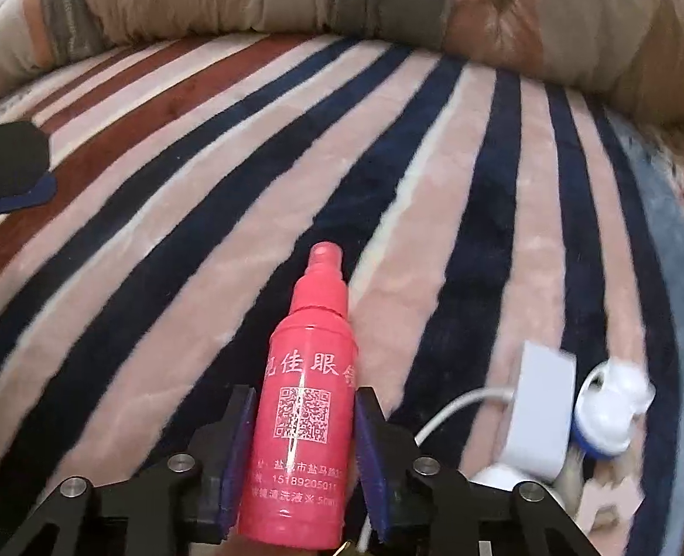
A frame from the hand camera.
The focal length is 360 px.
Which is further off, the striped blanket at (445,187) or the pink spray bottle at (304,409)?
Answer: The striped blanket.
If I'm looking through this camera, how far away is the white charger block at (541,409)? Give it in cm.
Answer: About 11.5 cm.
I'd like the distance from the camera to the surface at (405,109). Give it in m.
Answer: About 0.278 m.
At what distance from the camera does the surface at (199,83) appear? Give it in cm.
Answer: About 32.2 cm.
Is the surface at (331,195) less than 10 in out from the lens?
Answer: Yes.
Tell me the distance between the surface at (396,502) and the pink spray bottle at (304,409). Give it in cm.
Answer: About 4.0 cm.
